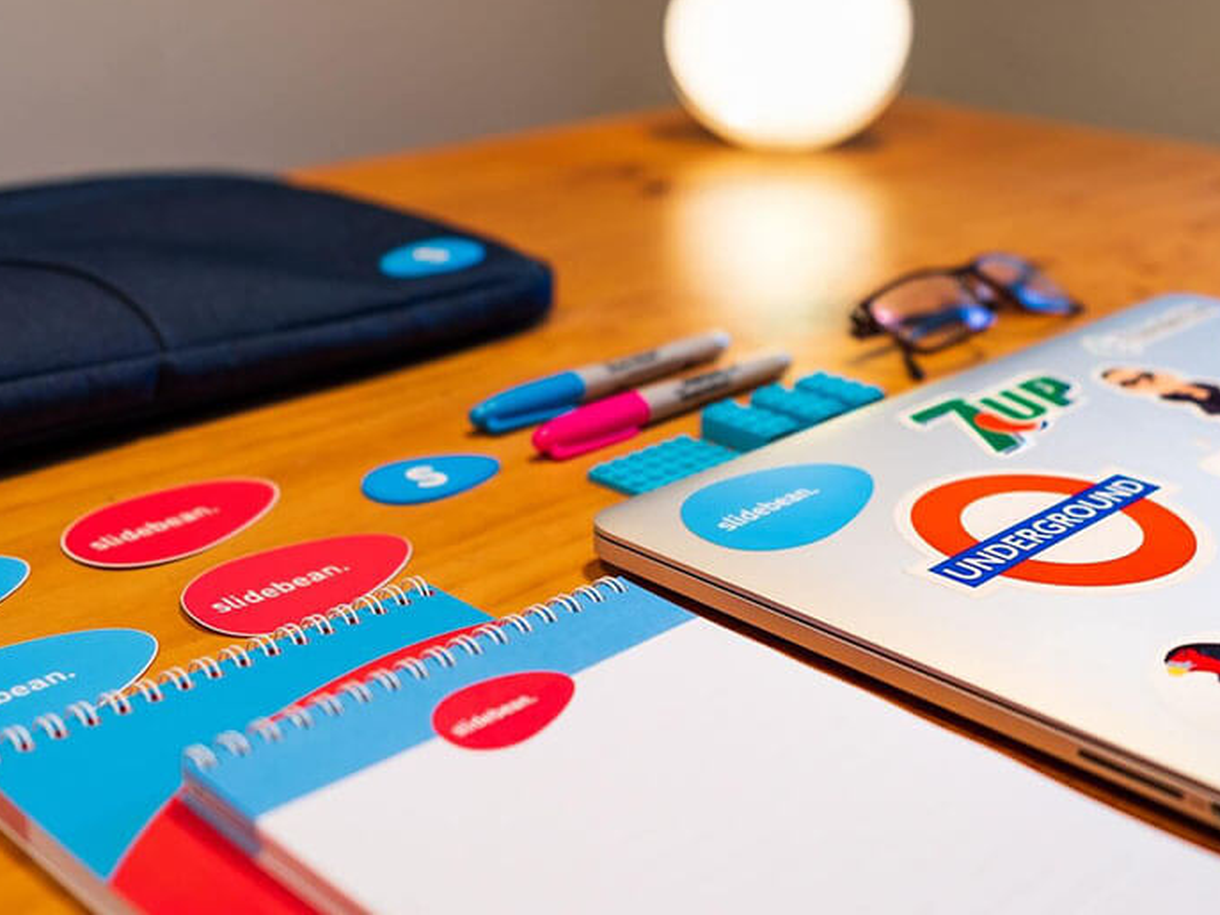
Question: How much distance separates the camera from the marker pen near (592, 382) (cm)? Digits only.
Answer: 107.0

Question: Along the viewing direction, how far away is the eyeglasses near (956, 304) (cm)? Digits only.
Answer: 117.0

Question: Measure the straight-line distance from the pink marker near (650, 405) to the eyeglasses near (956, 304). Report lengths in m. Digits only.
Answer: 0.205

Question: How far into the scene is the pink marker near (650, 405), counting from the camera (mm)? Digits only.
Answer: 1046

